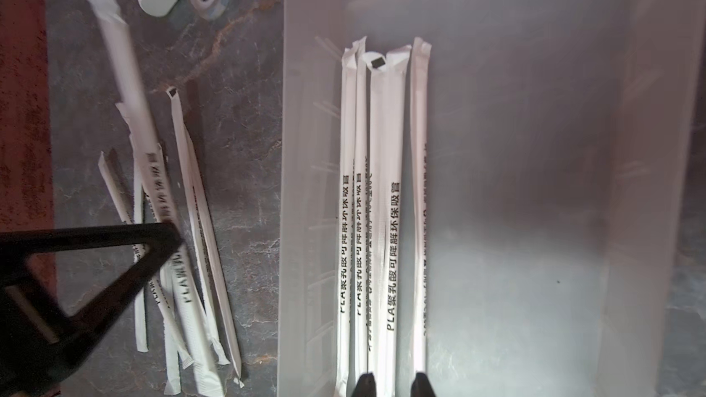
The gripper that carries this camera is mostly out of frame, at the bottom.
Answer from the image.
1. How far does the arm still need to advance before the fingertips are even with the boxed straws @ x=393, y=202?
10.9 centimeters
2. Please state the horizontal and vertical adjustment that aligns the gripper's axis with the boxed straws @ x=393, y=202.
right by 0.1 centimeters / up by 2.2 centimeters
